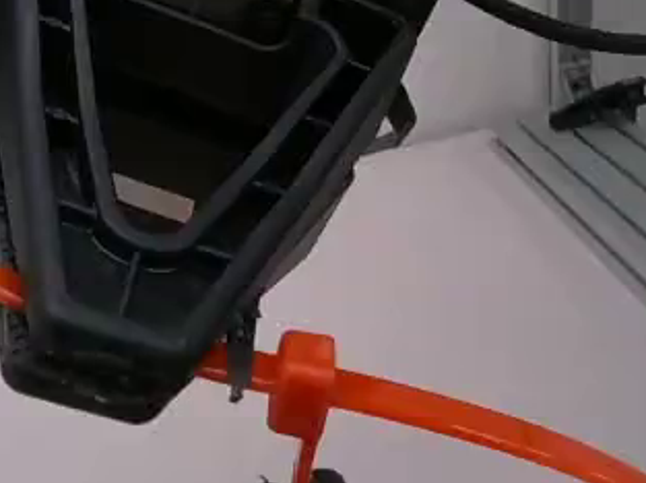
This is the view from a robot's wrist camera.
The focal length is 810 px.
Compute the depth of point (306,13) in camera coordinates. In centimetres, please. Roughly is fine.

Maybe 12 centimetres.

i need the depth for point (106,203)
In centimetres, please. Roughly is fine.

The camera is 8 centimetres from point (106,203).

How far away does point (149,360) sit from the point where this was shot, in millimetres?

76 millimetres from the camera.

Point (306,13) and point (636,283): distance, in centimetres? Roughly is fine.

60 centimetres or so.

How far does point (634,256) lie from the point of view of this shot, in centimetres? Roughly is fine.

67 centimetres from the camera.

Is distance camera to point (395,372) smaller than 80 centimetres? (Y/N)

Y

